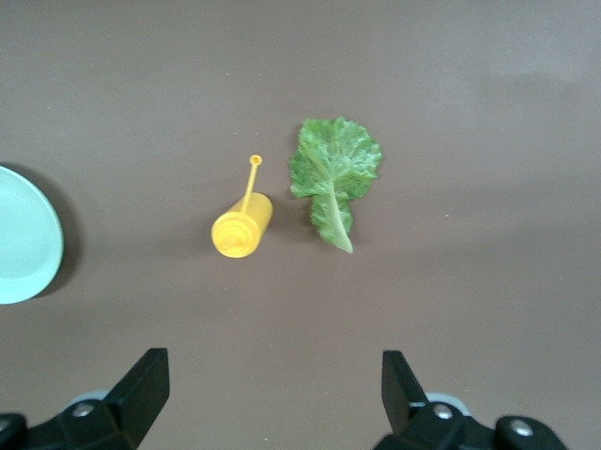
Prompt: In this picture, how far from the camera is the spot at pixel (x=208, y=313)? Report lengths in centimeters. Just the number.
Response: 53.0

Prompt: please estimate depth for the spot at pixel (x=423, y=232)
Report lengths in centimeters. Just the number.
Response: 49.6

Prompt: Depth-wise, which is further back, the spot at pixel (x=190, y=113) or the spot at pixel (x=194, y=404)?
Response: spot at pixel (x=194, y=404)

